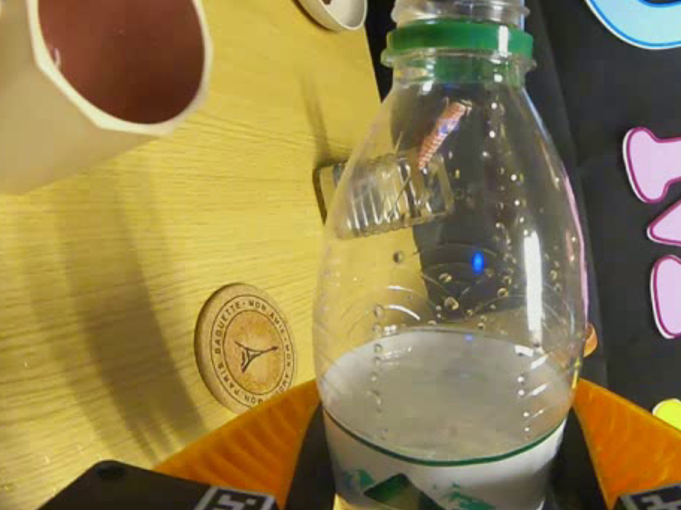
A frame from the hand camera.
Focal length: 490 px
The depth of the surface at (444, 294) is 4 inches.
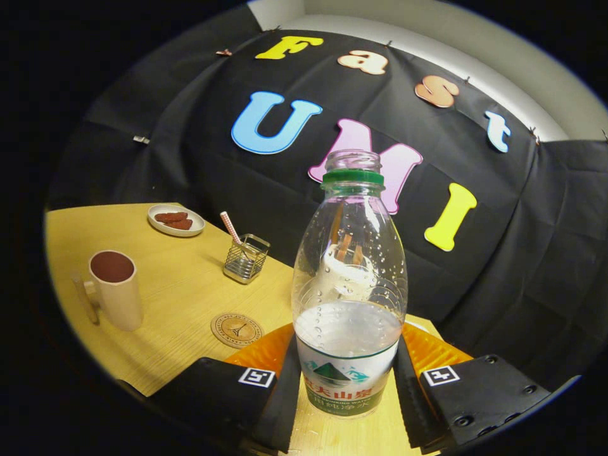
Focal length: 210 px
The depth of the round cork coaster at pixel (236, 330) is 11 inches.
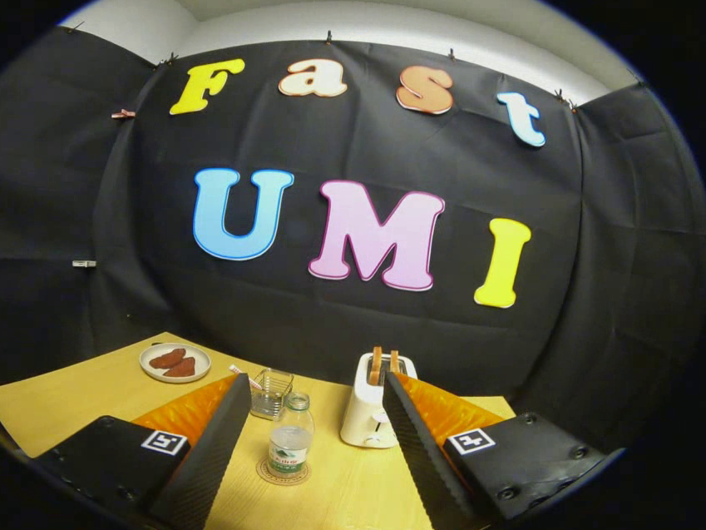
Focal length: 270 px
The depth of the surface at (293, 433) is 11 inches.
